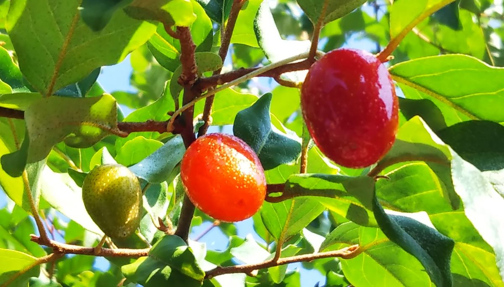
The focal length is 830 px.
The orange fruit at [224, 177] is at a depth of 139mm.
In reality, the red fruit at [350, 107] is 18mm wide.
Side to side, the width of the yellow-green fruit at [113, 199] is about 10mm.
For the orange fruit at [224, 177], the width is 13mm.
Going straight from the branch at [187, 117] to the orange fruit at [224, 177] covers 17mm.
